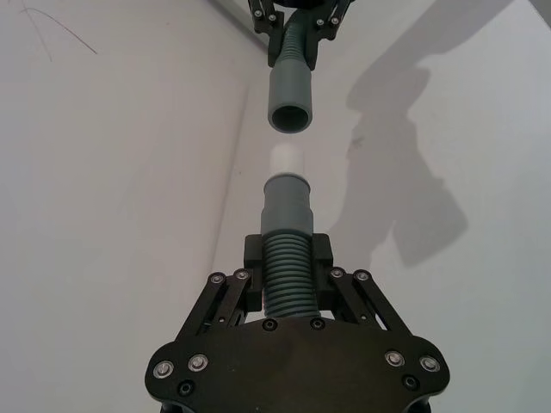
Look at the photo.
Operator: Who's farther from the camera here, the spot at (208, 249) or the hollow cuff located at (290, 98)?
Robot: spot at (208, 249)
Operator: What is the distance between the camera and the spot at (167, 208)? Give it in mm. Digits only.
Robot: 560
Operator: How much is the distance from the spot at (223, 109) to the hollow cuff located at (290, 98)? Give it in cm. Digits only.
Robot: 57.5
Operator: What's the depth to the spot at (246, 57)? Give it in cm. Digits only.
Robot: 84.6
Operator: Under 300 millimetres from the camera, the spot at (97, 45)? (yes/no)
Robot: No
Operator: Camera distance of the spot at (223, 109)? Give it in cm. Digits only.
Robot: 73.0
